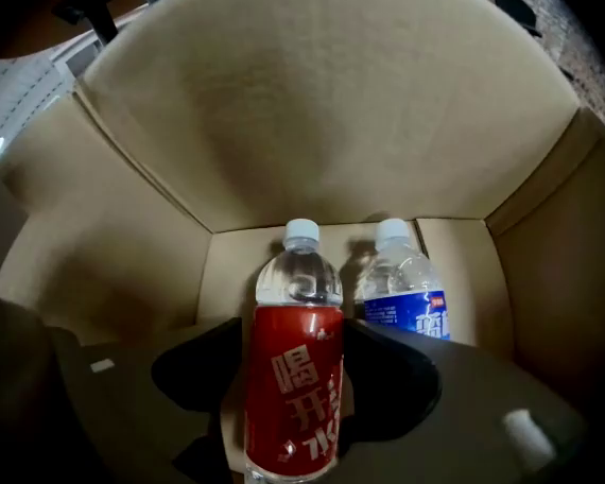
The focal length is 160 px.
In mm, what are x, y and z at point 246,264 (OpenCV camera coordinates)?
(-58, 24, 162)

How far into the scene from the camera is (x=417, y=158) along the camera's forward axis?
0.10 m

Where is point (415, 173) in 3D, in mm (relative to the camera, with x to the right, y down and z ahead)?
(95, -57, 115)

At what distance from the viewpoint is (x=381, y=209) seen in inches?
6.03

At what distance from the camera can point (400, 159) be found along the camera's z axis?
0.344 feet

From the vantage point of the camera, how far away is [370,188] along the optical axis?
0.430 feet

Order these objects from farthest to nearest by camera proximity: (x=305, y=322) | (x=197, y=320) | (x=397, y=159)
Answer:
(x=197, y=320) > (x=397, y=159) > (x=305, y=322)

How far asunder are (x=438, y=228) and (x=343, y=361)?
17.8 cm

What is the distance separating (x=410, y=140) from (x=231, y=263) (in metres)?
0.19

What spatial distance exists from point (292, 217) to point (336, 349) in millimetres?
123

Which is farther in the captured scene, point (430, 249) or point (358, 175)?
point (430, 249)

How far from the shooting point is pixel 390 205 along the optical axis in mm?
148

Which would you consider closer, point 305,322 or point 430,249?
point 305,322

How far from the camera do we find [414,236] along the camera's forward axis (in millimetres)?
163

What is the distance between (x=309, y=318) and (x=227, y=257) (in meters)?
0.13

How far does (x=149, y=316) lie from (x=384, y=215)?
0.805 feet

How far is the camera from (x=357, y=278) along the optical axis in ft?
0.47

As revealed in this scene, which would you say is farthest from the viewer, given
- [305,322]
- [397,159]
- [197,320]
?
[197,320]

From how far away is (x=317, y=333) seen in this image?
0.07m

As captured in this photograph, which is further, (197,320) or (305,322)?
(197,320)

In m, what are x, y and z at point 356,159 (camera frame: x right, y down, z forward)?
(0.039, -0.060, 0.108)

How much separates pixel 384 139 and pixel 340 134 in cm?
3.1

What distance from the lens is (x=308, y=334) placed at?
76mm
